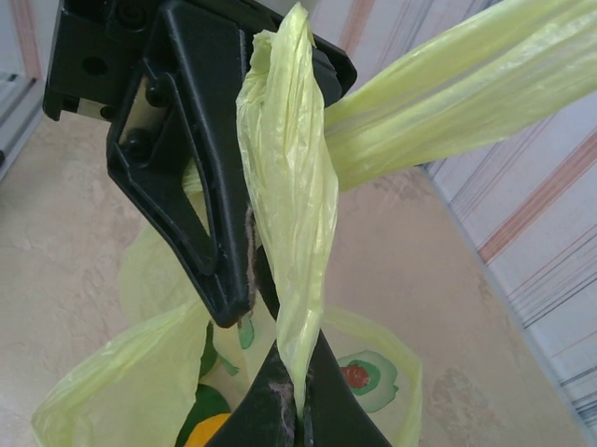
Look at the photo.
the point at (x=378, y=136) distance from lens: 8.9 centimeters
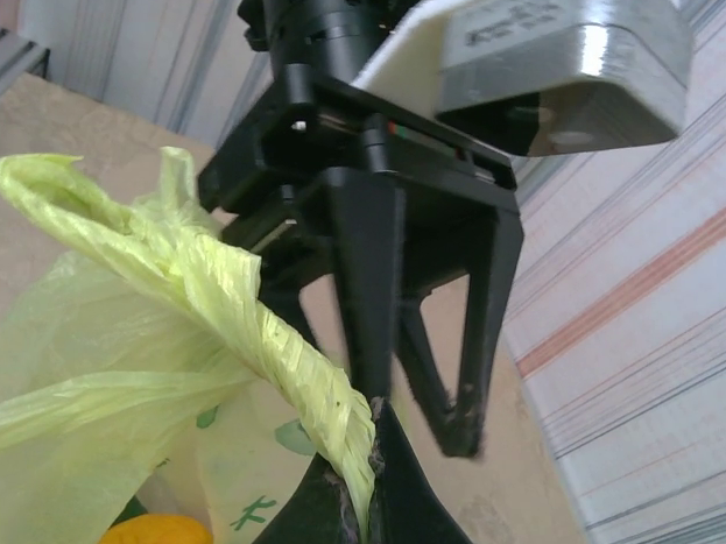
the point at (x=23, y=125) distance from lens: 48.2 centimeters
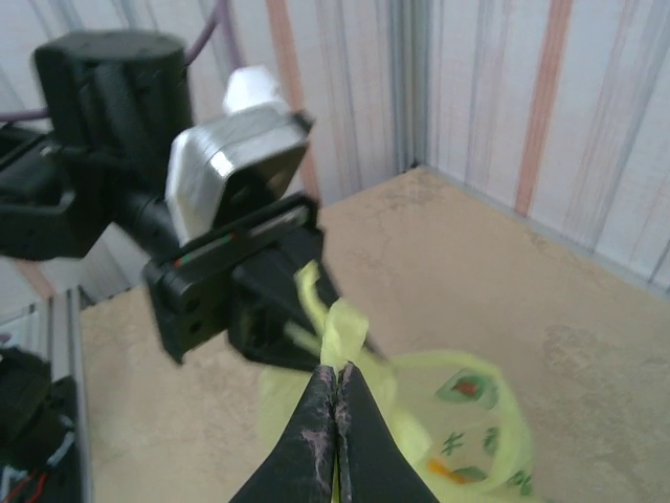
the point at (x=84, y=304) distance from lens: 71.5 centimeters
